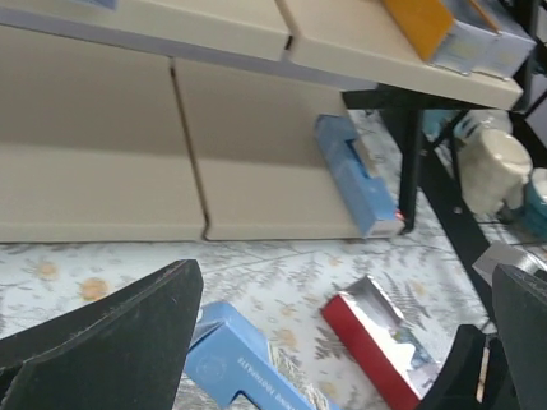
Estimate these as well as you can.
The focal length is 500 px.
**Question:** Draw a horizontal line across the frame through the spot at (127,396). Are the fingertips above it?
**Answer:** yes

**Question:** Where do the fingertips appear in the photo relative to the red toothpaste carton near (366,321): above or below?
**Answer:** above

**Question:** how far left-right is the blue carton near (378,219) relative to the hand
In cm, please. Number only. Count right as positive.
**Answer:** 2.9

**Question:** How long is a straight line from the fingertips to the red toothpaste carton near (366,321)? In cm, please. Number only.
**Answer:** 31.5

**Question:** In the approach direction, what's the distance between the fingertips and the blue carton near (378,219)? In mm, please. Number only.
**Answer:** 245

